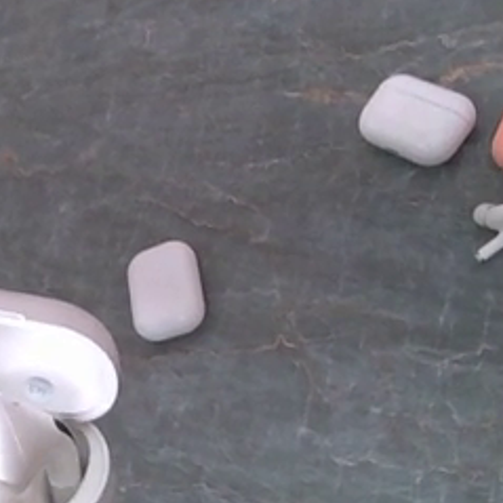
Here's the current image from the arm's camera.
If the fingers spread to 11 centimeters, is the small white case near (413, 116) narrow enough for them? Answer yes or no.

Yes.

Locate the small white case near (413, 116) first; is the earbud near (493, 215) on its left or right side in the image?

right

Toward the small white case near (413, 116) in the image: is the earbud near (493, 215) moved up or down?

up

